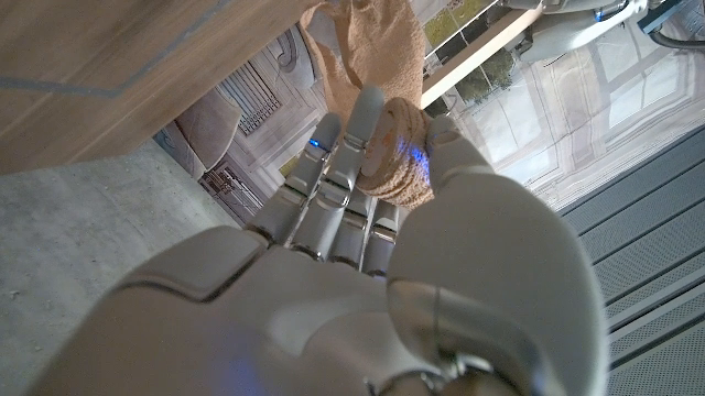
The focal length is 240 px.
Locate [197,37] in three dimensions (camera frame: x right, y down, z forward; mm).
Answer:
(-277, -271, 425)

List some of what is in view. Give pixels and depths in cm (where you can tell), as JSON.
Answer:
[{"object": "wrap", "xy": [369, 44]}, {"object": "roll", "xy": [392, 149], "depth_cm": 11.7}, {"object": "strip", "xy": [484, 50]}]

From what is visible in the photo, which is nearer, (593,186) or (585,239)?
(593,186)

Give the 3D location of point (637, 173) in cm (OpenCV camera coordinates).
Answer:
(183.9, -20.3, 160.8)

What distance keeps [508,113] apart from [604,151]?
1.207 ft

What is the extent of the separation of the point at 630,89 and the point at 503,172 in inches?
14.78

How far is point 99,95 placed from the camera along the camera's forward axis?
39.4 centimetres

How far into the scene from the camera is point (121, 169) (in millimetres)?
621

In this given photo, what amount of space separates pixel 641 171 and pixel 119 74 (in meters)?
2.545

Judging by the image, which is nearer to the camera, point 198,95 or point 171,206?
point 198,95

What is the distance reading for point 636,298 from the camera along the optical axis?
3.781 feet

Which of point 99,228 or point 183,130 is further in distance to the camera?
point 183,130

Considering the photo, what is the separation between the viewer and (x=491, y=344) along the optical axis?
0.151ft

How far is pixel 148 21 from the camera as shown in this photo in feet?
1.077

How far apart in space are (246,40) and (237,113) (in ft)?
0.681

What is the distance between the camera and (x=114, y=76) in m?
0.376

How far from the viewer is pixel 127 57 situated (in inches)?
14.17

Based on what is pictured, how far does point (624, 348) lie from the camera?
3.461 ft
